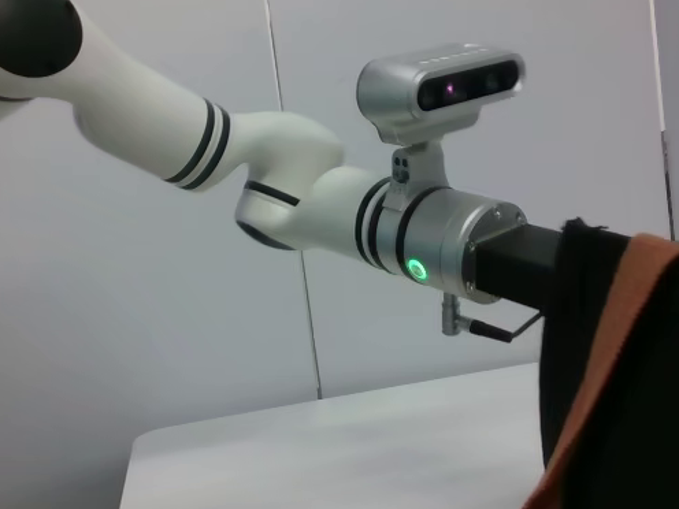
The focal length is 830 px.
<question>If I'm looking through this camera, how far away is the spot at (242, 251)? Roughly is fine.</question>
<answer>~34 inches</answer>
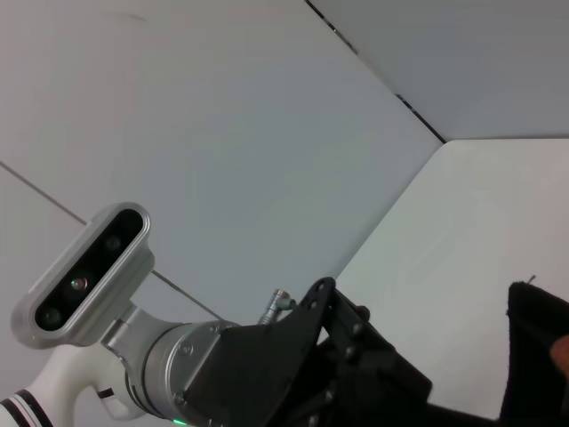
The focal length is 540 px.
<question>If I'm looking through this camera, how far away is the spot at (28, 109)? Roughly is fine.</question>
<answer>~25 inches</answer>
